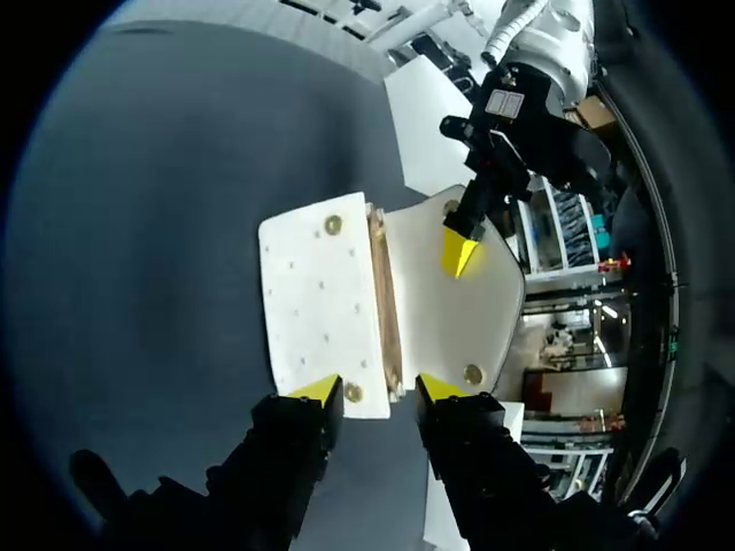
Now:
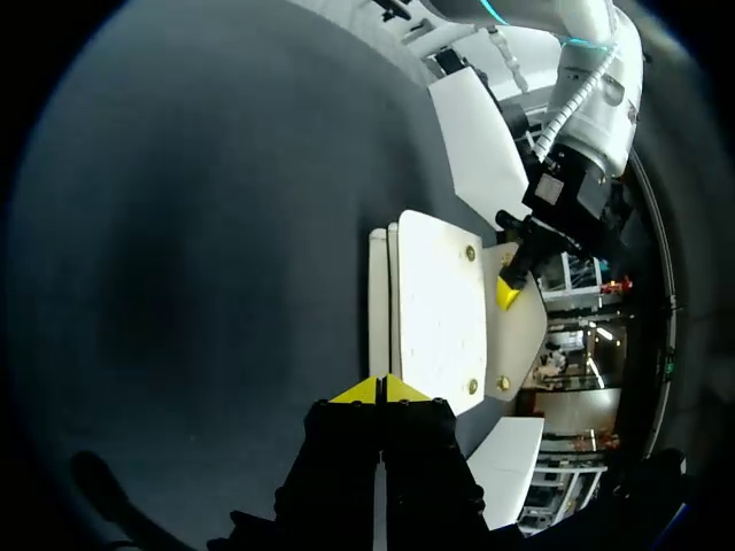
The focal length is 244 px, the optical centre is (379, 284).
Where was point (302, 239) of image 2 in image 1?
[230, 252]
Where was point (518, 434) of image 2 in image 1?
hidden
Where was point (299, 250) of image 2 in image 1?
[228, 261]
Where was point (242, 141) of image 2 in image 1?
[182, 184]
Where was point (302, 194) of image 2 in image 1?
[229, 216]
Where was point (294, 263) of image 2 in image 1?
[224, 271]
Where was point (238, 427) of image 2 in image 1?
[190, 392]
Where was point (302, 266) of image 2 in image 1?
[231, 273]
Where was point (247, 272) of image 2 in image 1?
[190, 282]
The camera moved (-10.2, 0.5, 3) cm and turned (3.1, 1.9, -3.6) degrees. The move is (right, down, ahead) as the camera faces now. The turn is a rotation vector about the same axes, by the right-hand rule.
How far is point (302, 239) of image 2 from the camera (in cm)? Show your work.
Match in image 1: (230, 252)
Lens distortion: too large to triangulate
Depth ≈ 18.9 cm
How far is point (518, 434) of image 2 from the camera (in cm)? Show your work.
Match in image 1: hidden, so can't triangulate
Depth ≈ 46.5 cm
